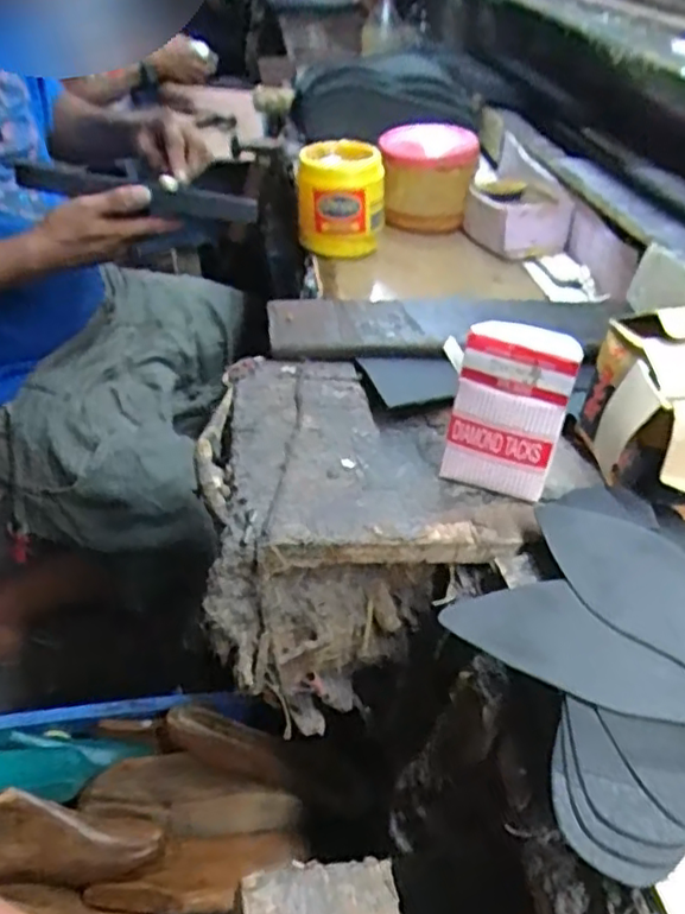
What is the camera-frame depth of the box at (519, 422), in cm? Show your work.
Edge pixels: (531, 325), (485, 489)
Real size across the view ≈ 11.7 cm
Size in the image = √((531 - 485)² + (489 - 325)²) = 170 px
Focal length ≈ 750 px
Distance = focal length · real size / size in the image = 750 · 11.7 / 170 = 51.6 cm
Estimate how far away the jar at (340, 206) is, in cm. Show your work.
Edge pixels: (340, 139), (340, 259)
Real size across the view ≈ 13.6 cm
Size in the image = 259 - 139 = 120 px
Distance = focal length · real size / size in the image = 750 · 13.6 / 120 = 85.0 cm
